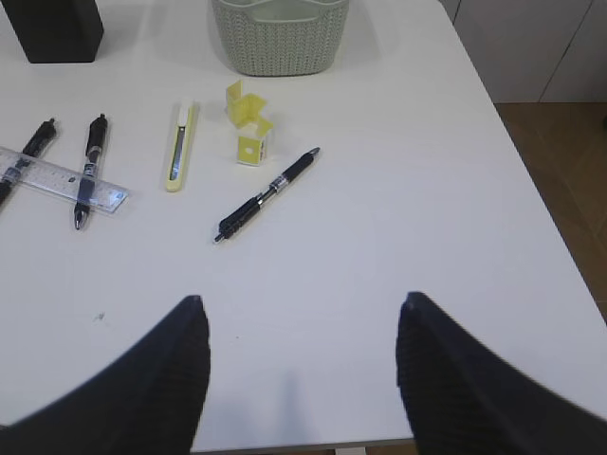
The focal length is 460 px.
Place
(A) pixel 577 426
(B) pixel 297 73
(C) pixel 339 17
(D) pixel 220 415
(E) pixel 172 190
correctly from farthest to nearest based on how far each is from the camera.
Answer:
(B) pixel 297 73 > (C) pixel 339 17 > (E) pixel 172 190 > (D) pixel 220 415 > (A) pixel 577 426

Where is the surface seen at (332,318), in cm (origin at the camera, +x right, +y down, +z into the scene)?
(2.1, 8.5, 36.2)

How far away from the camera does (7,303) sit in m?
0.360

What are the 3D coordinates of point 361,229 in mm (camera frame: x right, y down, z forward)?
(51, 18, 417)

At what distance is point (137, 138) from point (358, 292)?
274mm

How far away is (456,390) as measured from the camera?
81mm

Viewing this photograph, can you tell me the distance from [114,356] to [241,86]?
0.286 m

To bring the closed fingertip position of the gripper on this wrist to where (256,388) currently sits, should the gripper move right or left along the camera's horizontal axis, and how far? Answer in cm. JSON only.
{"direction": "left", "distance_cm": 3.3}

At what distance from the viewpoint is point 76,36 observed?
0.527 m

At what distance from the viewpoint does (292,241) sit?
407 mm

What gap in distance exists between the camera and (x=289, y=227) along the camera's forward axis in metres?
0.416

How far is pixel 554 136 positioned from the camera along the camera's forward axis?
5.377 feet

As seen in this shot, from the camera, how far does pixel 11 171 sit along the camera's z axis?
429mm

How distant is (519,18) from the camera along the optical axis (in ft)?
4.741

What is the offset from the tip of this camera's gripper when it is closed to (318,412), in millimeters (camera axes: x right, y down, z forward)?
(10, 113, 198)

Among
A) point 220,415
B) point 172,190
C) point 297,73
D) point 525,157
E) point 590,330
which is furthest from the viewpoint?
point 525,157

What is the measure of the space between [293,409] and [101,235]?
218mm

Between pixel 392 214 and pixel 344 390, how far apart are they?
16.6cm

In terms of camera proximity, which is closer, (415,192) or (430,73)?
(415,192)

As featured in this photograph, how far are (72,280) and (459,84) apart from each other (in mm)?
457

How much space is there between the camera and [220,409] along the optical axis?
31.8cm

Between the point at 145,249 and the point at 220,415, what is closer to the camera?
the point at 220,415

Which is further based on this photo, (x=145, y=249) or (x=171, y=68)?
(x=171, y=68)

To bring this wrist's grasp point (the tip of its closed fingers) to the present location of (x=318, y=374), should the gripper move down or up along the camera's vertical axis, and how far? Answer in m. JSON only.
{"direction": "down", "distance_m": 0.093}

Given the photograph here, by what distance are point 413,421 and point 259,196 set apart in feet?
1.086

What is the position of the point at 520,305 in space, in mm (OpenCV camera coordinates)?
(172, 77, 376)

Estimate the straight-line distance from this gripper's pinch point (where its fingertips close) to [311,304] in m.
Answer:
0.253
